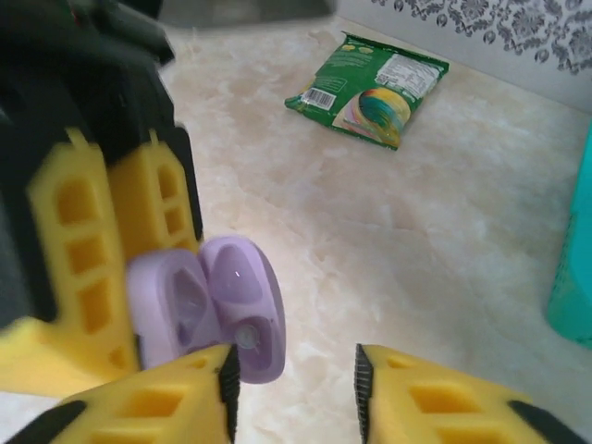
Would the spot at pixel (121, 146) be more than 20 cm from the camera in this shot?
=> no
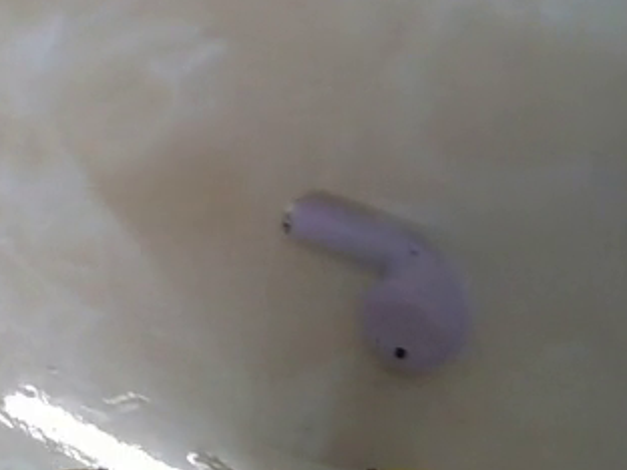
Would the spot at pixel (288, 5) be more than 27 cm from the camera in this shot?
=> no
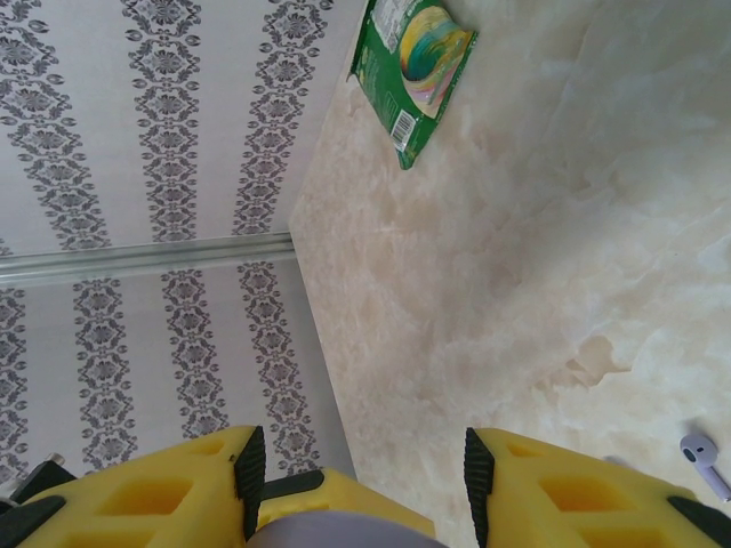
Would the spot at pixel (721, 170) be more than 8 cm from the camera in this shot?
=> yes
